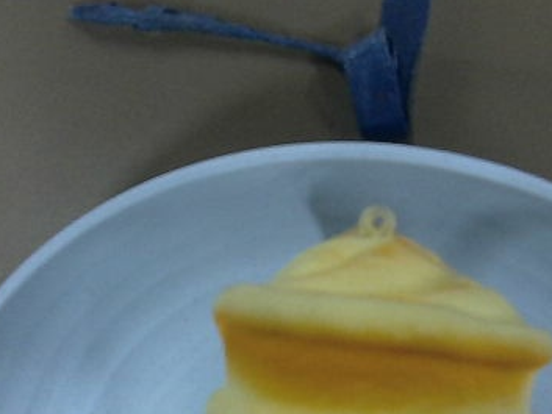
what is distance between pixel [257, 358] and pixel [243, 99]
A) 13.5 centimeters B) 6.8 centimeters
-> B
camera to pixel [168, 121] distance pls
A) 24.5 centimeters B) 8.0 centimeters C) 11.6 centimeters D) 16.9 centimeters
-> D
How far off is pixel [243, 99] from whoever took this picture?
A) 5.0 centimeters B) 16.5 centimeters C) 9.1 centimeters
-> B
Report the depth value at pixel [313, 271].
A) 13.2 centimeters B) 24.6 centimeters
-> A
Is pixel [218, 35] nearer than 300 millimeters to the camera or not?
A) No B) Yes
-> B
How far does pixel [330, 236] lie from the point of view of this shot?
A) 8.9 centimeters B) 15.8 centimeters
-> B
